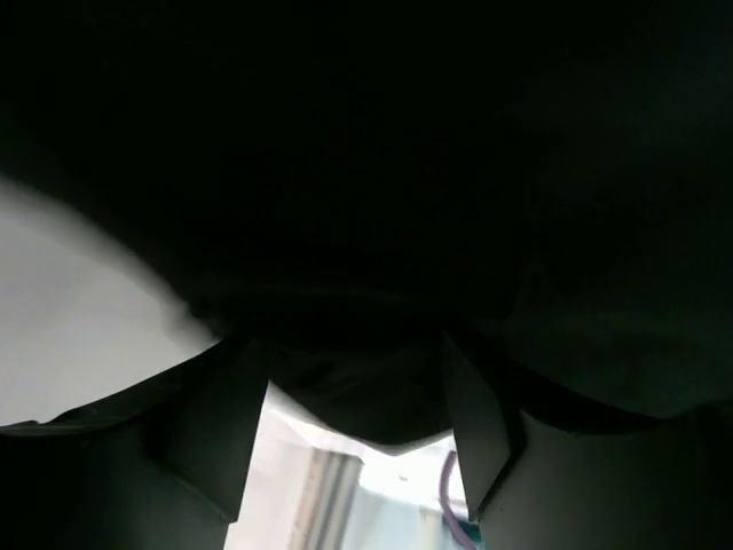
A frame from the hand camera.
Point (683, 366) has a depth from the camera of 5.0 in.
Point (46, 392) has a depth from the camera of 7.2 in.
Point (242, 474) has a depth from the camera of 4.6 in.
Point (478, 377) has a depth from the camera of 3.7 in.
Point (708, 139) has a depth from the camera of 3.2 in.
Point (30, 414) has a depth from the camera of 7.1 in.
